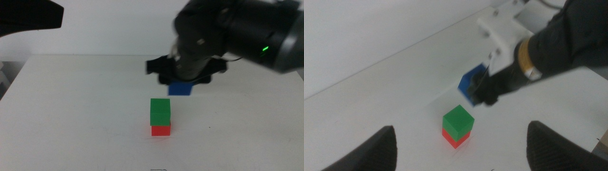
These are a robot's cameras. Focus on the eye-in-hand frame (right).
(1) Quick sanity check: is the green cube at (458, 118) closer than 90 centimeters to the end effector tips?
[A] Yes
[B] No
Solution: A
